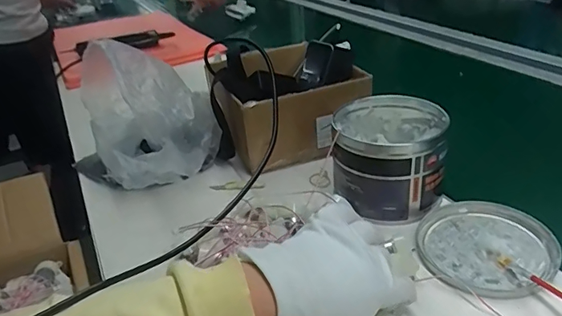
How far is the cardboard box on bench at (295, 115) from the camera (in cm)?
69.4
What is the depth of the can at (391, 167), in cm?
54.9
